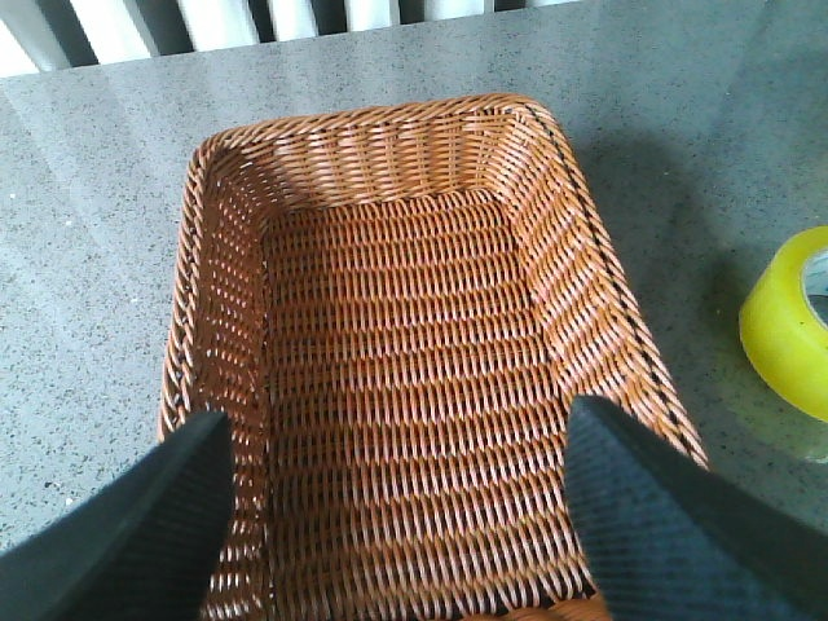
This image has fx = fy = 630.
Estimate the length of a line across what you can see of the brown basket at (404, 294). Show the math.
True size ≈ 24.5 cm
Opposite edges: (167, 357), (657, 357)
Size in the image = 657 - 167 = 490 px
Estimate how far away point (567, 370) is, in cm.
36.2
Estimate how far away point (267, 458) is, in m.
0.349
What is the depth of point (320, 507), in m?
0.332
